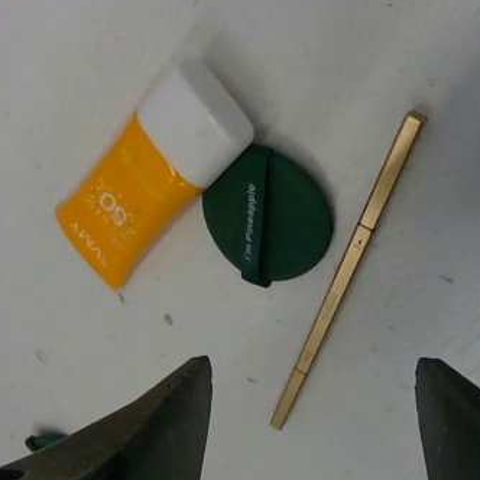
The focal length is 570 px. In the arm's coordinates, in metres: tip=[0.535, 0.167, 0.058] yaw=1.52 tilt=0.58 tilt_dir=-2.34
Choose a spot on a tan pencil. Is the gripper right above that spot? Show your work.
Tan pencil: at (395, 161)
Where the gripper would land: (393, 277)
Error right in the picture ≈ 0.000 m
Error up in the picture ≈ 0.043 m
Picture right, in the arm's axes = (cos(yaw), sin(yaw)) = (cos(1.52), sin(1.52)) = (0.051, 0.999)
Picture up, in the arm's axes = (-sin(yaw), cos(yaw)) = (-0.999, 0.051)
Move = error right × picture right + error up × picture up = 0.000 × (0.051, 0.999) + 0.043 × (-0.999, 0.051) = (-0.043, 0.002) m
New position = tip + move = (0.535, 0.167) + (-0.043, 0.002) = (0.492, 0.169) m
Length of the move = √((-0.043)² + 0.002²) = 0.043 m
Lined up (within 0.02 m)? 0.043 ≥ 0.02, so no
